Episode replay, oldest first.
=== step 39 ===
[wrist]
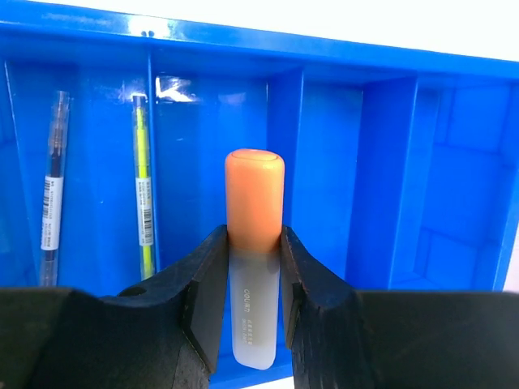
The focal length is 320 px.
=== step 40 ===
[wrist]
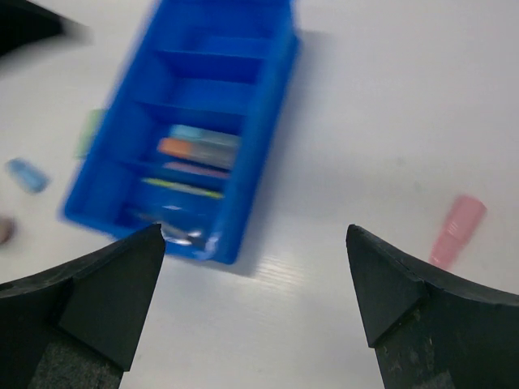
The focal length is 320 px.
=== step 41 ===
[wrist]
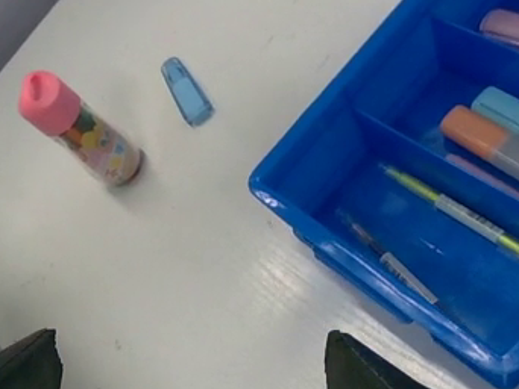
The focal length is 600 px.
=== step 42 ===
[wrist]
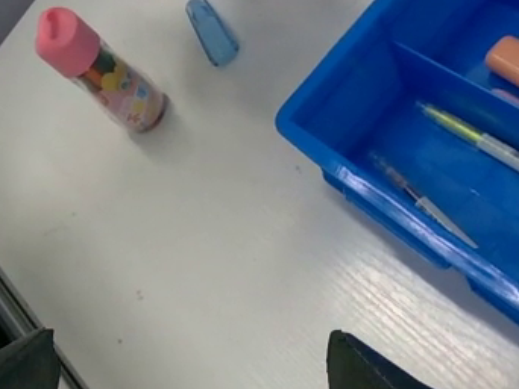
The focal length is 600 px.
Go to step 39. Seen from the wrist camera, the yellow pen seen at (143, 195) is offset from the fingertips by 7.7 centimetres to the left.
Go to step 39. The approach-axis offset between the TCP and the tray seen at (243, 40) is 6.2 centimetres.
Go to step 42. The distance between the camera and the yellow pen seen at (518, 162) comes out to 35.6 centimetres.
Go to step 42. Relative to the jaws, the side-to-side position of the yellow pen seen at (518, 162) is 18.8 centimetres to the right.
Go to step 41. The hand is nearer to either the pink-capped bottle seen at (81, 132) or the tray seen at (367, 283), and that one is the tray.
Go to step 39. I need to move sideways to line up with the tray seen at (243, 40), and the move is 0.5 centimetres to the left.
